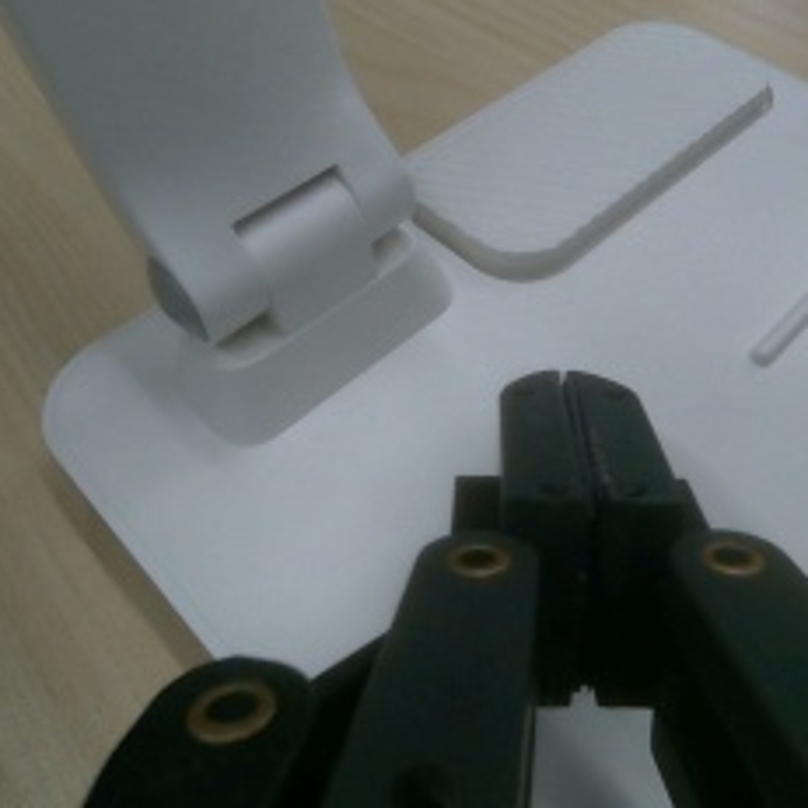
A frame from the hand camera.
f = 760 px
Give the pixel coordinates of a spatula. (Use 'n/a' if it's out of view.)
n/a
